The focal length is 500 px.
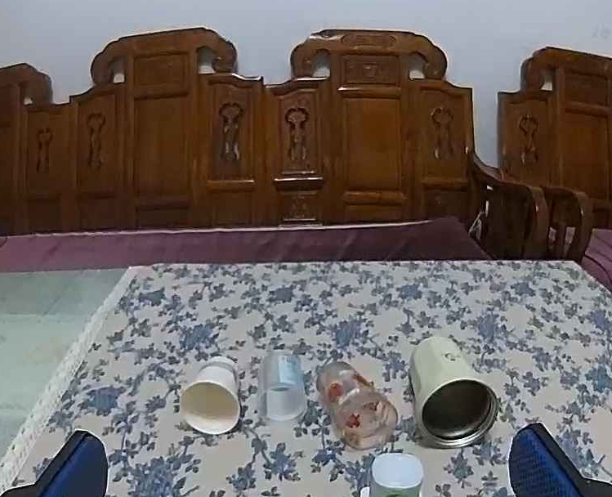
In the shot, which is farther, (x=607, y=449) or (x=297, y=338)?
(x=297, y=338)

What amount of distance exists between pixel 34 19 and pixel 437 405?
1898mm

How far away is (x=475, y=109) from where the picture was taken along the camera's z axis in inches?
65.74

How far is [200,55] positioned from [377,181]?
2.447 feet

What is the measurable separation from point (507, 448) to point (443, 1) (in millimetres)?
1537

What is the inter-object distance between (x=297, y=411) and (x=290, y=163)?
1.189 metres

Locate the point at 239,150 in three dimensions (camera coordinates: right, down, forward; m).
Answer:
(-0.220, -0.328, 1.653)

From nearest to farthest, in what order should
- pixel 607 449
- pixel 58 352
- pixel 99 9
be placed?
1. pixel 607 449
2. pixel 58 352
3. pixel 99 9

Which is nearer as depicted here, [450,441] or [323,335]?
[450,441]

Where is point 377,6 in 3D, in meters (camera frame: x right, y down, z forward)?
(0.240, -0.833, 1.574)

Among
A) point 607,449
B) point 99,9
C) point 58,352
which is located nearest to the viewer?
point 607,449

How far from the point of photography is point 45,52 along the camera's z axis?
5.303 feet

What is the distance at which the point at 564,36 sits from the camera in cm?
157.1

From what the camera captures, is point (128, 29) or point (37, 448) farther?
point (128, 29)

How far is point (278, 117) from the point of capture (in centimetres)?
163.9

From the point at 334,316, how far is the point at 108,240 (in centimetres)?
101.0

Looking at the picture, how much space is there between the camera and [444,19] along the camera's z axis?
62.17 inches

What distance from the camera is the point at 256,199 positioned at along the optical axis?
1.668m

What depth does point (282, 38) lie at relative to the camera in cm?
161.4

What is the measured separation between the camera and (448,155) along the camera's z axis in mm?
1643

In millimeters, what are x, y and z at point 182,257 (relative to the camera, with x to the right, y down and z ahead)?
(-348, 24, 1391)

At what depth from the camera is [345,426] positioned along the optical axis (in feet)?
1.740

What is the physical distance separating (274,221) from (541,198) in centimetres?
88.0
